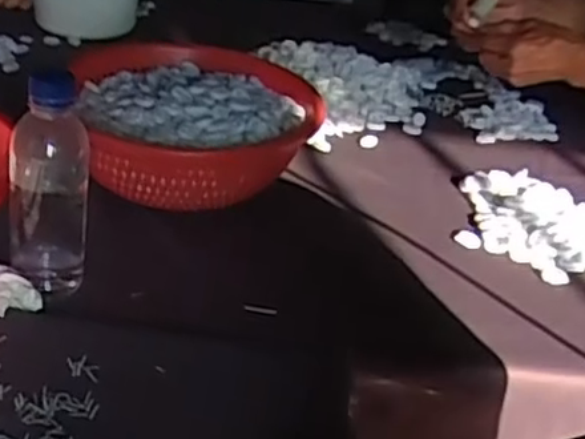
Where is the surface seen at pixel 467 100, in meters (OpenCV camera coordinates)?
(0.224, -0.154, 1.106)

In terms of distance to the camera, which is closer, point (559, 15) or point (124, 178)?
point (124, 178)

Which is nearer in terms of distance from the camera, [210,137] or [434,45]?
[210,137]

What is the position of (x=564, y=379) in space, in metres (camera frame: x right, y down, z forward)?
(0.204, 0.122, 0.648)

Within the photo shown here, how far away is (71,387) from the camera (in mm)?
524

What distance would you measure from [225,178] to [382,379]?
21.4 centimetres

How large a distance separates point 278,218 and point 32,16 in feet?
1.94

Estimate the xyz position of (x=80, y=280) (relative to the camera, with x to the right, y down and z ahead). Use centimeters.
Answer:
(-17.1, 4.9, 64.8)

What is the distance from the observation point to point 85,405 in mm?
515

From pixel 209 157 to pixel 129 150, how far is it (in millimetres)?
66

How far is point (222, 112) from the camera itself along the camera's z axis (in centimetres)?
74.5

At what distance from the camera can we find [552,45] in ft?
3.08

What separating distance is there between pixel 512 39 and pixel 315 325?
19.07 inches

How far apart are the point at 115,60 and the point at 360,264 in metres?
0.35

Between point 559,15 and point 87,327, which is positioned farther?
point 559,15

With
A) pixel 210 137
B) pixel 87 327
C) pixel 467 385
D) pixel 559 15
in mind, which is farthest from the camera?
pixel 559 15

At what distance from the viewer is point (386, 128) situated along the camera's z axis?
100.1cm

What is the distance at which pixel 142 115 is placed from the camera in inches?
29.11

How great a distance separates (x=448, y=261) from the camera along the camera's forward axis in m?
0.77

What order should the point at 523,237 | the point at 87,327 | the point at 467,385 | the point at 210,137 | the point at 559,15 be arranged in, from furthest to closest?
the point at 559,15 → the point at 523,237 → the point at 210,137 → the point at 467,385 → the point at 87,327

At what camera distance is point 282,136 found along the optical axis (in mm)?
734

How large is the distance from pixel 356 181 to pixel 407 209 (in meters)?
0.07

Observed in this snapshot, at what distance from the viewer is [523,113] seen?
1.07 meters
